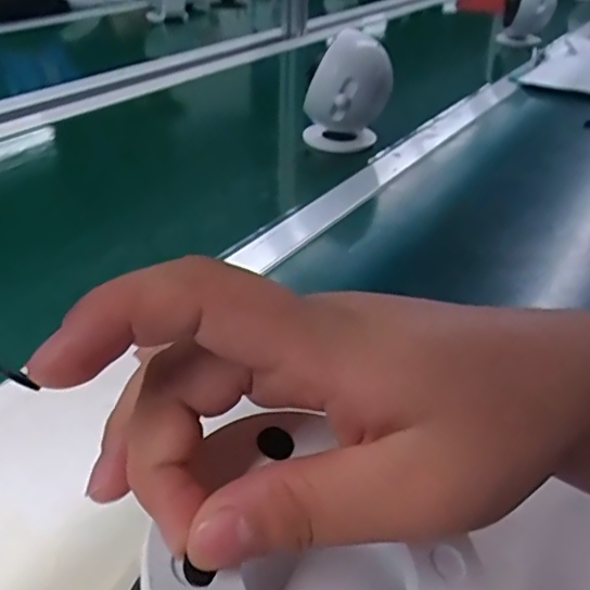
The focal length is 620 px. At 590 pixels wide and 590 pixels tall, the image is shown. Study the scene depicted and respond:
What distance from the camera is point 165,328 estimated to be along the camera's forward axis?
0.127 meters

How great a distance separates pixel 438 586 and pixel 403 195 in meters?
0.517

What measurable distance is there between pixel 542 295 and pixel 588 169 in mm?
266

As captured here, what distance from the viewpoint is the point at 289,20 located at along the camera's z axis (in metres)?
1.201

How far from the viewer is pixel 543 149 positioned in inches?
28.69

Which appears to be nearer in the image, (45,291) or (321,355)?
(321,355)

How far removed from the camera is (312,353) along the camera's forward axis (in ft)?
0.431

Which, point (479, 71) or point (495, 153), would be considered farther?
point (479, 71)

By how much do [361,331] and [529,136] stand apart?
70.3 centimetres

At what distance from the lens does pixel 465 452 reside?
13.0 cm

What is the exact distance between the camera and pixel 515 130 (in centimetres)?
76.7

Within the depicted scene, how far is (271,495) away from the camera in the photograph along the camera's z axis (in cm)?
13.7

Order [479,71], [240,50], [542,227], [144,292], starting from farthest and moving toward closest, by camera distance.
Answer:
[479,71] → [240,50] → [542,227] → [144,292]

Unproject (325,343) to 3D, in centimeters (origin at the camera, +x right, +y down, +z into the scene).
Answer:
(0.7, 1.0, 13.4)

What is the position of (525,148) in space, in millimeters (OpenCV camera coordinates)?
(269, -172, 725)

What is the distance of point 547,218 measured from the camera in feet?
1.995

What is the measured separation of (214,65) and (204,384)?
1.312 m

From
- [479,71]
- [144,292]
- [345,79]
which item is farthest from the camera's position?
[479,71]

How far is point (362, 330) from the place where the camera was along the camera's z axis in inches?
5.41

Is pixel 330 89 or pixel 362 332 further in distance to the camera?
pixel 330 89

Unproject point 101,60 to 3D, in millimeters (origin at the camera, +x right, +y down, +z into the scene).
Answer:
(-562, -682, 1803)

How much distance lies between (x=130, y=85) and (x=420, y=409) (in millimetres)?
1438

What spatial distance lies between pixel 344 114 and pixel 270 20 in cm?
99.7
